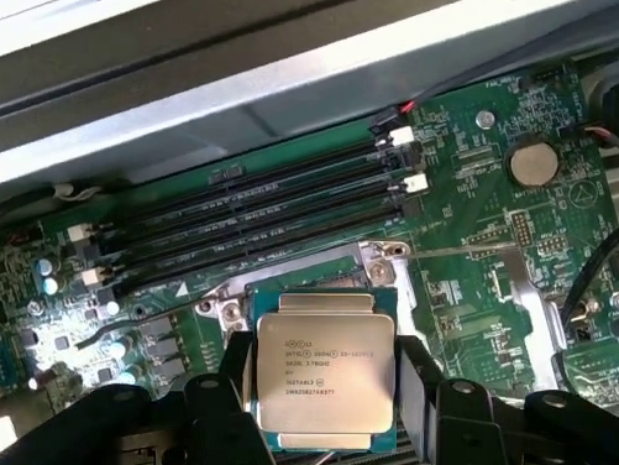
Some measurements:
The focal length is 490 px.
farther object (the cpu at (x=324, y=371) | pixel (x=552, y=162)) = pixel (x=552, y=162)
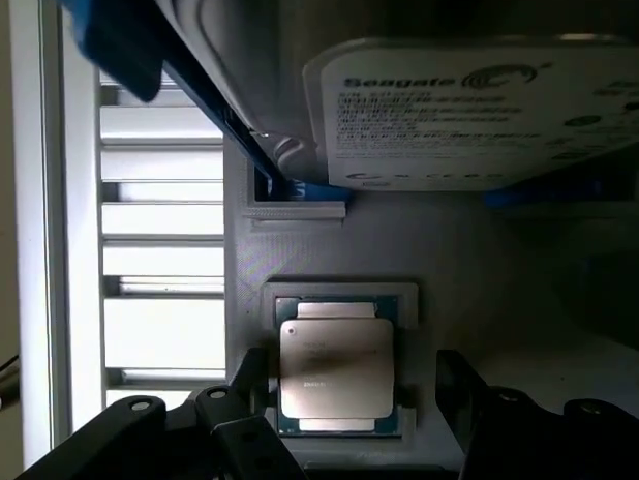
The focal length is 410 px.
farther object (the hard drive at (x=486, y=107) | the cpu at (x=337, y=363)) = cpu
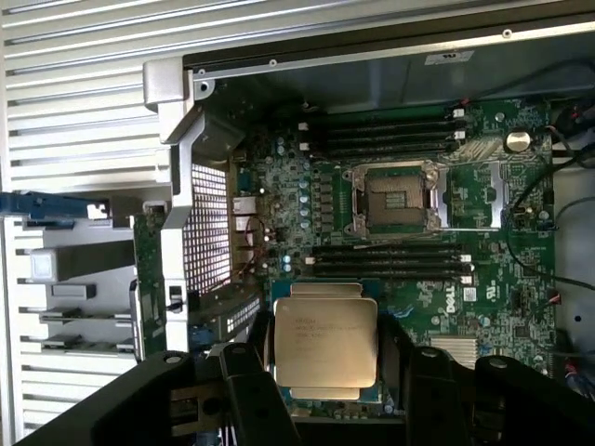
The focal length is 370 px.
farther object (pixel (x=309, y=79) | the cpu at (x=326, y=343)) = pixel (x=309, y=79)
